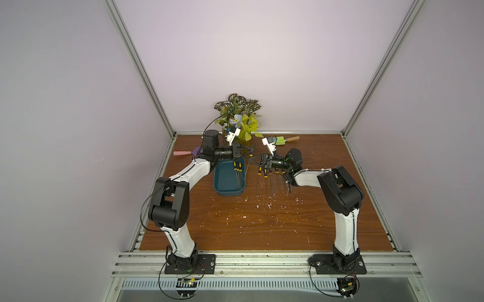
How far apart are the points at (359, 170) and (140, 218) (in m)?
1.142
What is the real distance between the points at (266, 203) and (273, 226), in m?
0.117
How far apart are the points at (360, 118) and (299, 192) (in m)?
0.619
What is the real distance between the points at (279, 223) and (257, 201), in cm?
14.8
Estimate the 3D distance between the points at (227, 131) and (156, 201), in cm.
41.9
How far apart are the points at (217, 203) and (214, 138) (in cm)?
36.7
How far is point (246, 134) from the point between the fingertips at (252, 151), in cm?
11.9
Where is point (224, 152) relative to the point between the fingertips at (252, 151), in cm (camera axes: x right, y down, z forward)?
-11.8, 0.7, -5.4
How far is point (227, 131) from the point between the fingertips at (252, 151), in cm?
14.2
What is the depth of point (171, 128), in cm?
124.7
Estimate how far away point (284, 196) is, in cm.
94.6
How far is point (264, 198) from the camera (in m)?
0.944
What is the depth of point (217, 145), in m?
0.761
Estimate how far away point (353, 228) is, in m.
0.597
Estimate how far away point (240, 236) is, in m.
0.830
